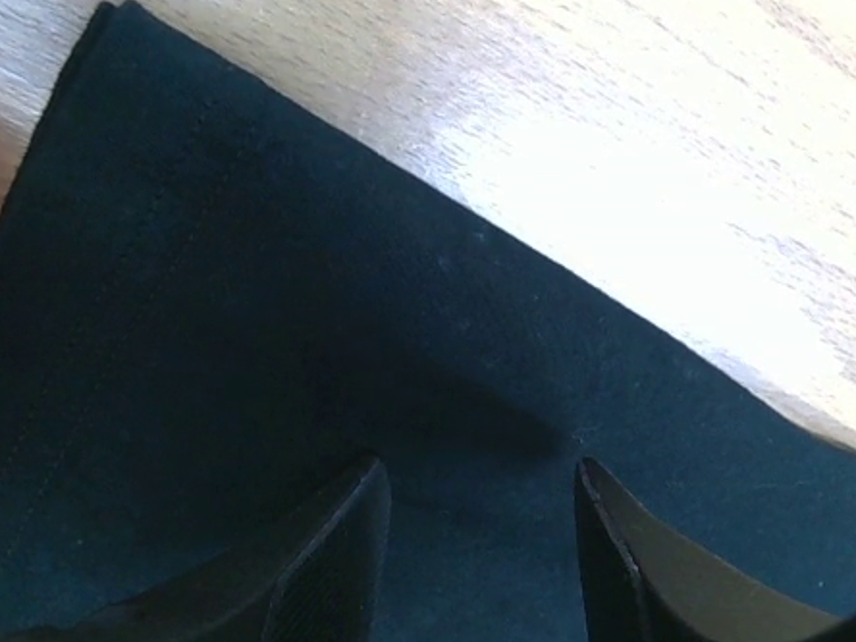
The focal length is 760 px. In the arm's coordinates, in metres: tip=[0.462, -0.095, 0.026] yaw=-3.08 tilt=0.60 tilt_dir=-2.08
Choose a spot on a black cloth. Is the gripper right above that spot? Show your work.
Black cloth: at (216, 274)
Where the gripper would land: (461, 457)
Gap right in the image ≈ -0.041 m
Gap up in the image ≈ 0.043 m
Image right, in the arm's axes = (cos(yaw), sin(yaw)) = (cos(-3.08), sin(-3.08)) = (-0.998, -0.062)
Image up, in the arm's axes = (-sin(yaw), cos(yaw)) = (0.062, -0.998)
Move = gap right × image right + gap up × image up = -0.041 × (-0.998, -0.062) + 0.043 × (0.062, -0.998) = (0.044, -0.040) m
Target = tip + move = (0.462, -0.095) + (0.044, -0.040) = (0.506, -0.135) m
Distance to move = √(0.044² + (-0.040)²) = 0.059 m
Lined up (within 0.02 m)? 0.059 ≥ 0.02, so no
